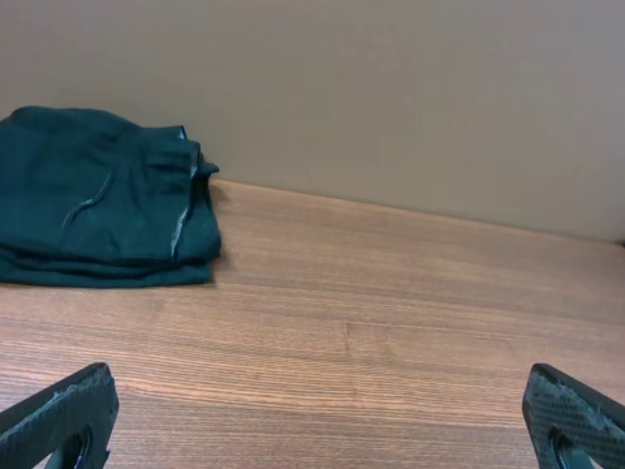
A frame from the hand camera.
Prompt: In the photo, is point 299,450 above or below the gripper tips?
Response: below

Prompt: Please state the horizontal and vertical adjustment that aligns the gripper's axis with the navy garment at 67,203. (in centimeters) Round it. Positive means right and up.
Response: [-25, -8]

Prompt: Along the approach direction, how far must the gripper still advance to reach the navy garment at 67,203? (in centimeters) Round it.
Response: 32

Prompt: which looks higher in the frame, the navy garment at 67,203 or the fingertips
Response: the navy garment at 67,203

